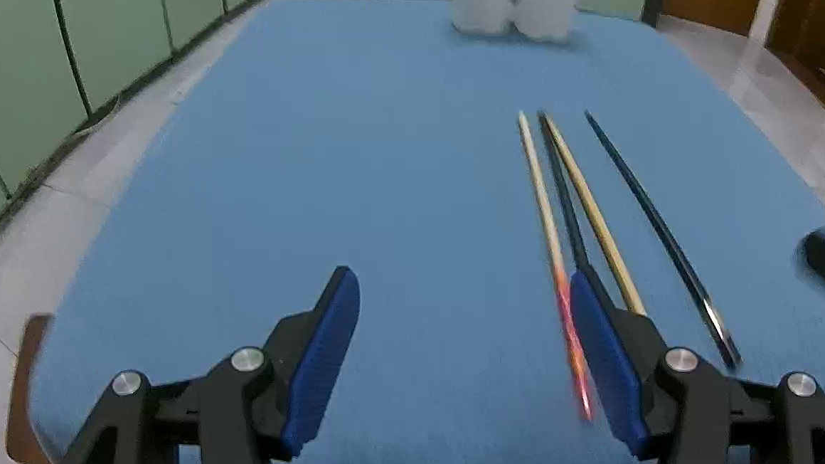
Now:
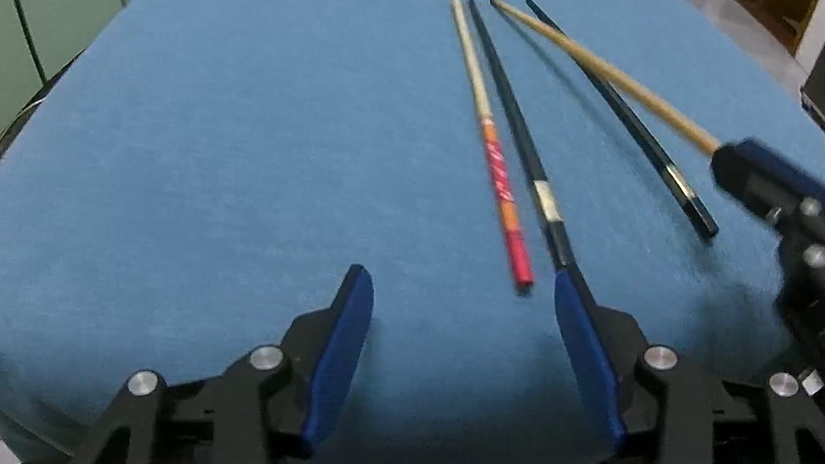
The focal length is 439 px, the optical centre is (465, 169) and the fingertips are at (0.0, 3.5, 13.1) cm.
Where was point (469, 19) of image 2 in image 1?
[538, 142]
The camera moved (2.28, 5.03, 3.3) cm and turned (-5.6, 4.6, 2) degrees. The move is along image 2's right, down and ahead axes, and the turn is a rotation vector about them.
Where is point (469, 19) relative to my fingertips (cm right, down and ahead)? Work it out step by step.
Same point in image 1: (538, 142)
Lens distortion: too large to triangulate
Depth ≈ 30.3 cm
Right of the camera ≈ 0.3 cm
Down from the camera ≈ -10.8 cm
From the fingertips = (right, down, depth) - fingertips = (0.3, -10.8, 30.3) - (0.0, 3.5, 13.1) = (0.3, -14.3, 17.2) cm
Is that point where the fingertips would close? no
